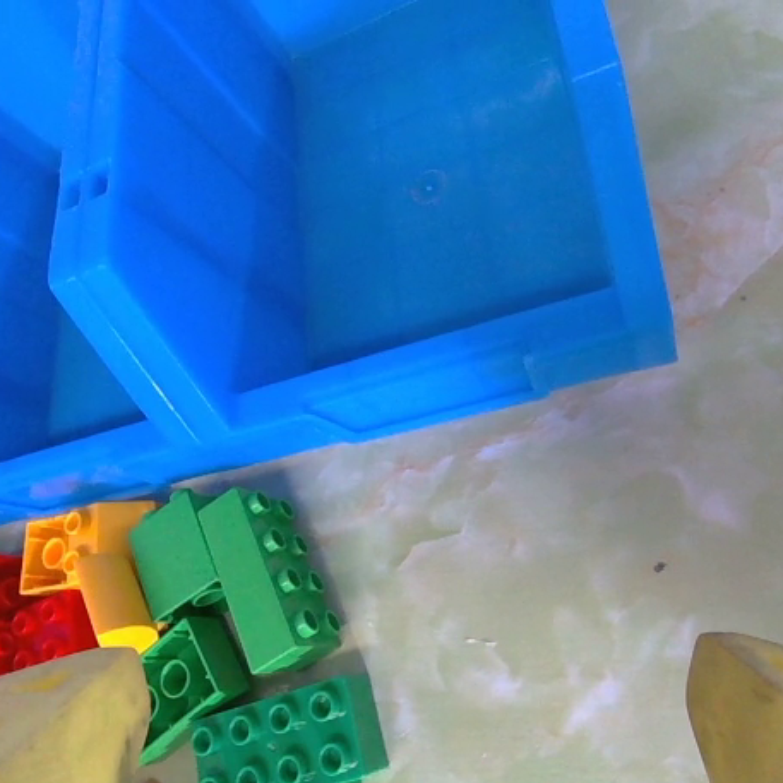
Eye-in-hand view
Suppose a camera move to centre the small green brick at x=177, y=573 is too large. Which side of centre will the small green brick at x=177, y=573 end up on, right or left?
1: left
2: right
2
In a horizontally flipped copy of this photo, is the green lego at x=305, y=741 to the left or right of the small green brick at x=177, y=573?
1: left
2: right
1
